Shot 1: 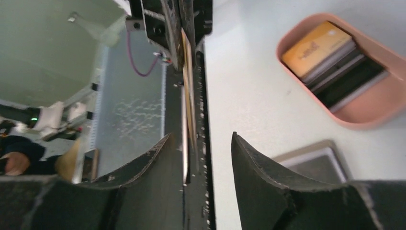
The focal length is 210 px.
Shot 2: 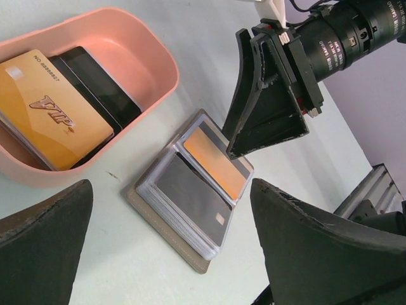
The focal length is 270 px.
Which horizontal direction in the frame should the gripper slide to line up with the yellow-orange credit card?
left
